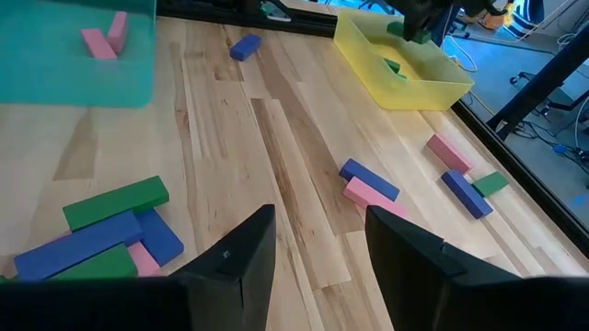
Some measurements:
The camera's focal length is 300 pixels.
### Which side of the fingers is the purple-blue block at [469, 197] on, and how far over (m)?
right: 0.218

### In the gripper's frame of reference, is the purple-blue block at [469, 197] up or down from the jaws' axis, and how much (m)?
down: 0.127

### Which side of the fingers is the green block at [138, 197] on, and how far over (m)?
left: 0.151

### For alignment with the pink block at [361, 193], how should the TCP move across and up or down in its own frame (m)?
right: 0.059 / down: 0.098

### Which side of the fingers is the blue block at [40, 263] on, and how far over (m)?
left: 0.189

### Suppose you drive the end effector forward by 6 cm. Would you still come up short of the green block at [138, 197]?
yes

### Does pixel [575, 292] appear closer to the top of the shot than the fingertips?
no

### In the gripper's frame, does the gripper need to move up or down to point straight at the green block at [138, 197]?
down

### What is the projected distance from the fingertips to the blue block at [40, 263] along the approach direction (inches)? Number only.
2.7

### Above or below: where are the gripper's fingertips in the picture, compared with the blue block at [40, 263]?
above

